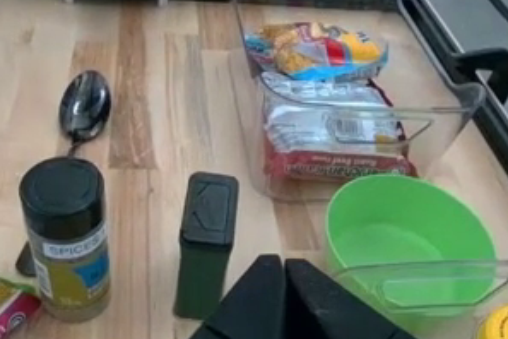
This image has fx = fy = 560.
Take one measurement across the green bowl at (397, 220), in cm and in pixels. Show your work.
True span ≈ 11.8 cm
Edges: (334, 196), (479, 298)
Span in pixels = √((479 − 334)² + (298 − 196)²) = 177 px
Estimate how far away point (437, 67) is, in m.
0.61
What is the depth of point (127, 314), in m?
0.36
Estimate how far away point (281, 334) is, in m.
0.07
